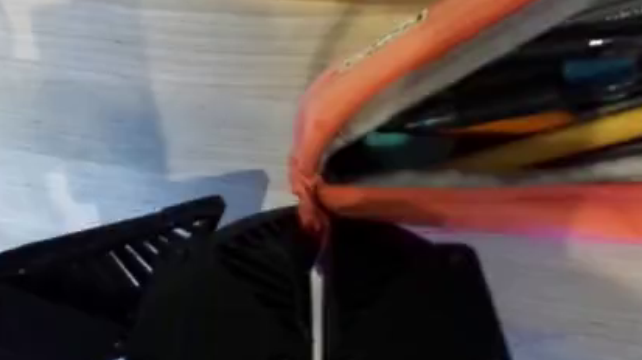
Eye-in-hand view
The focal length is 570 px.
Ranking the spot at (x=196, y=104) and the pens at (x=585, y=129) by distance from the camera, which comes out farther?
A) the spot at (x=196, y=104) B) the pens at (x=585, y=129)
A
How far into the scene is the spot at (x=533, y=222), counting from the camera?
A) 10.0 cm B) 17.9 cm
B
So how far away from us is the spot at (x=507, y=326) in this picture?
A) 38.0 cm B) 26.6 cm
B
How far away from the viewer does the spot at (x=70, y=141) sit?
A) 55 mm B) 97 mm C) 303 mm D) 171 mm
C
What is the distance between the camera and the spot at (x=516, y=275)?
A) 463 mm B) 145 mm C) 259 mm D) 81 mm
C
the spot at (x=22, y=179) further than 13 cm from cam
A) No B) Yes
B
